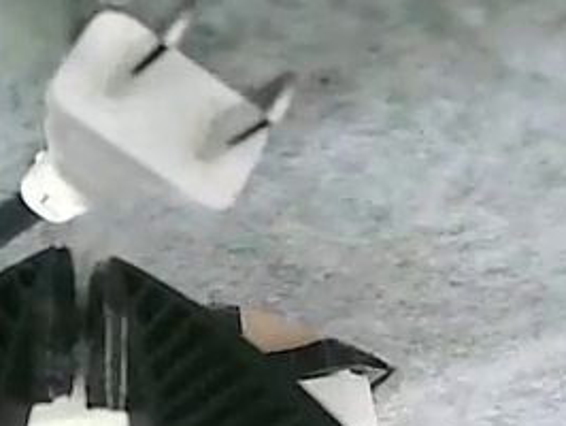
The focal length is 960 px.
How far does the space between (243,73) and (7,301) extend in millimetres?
40

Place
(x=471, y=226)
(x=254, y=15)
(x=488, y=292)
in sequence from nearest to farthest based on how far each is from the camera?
(x=254, y=15)
(x=471, y=226)
(x=488, y=292)

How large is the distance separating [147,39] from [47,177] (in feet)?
0.105

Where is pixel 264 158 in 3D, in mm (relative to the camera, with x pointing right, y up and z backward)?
(-3, 8, -136)

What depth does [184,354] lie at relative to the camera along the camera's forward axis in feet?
0.378

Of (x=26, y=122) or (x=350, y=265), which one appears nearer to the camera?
(x=26, y=122)

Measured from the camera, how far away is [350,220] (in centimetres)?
16.1

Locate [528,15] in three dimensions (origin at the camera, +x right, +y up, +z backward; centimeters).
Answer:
(2.8, 2.3, -11.5)

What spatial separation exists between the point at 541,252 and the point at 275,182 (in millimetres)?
64

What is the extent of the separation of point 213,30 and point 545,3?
38 millimetres

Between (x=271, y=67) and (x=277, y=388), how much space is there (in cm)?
3.8

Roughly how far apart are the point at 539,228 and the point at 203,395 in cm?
8.5

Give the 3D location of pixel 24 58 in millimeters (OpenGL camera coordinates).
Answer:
(-29, 18, -106)

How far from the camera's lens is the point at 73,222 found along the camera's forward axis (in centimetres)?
14.6

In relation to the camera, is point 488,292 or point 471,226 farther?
point 488,292

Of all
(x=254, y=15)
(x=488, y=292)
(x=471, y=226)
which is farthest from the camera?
(x=488, y=292)

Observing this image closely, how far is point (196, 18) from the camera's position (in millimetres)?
105

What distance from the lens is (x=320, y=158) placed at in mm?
139

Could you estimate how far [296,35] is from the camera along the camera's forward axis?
0.364 feet

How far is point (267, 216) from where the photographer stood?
0.505 feet

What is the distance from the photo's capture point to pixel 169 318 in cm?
12.1

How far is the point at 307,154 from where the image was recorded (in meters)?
0.138

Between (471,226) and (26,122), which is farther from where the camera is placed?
(471,226)
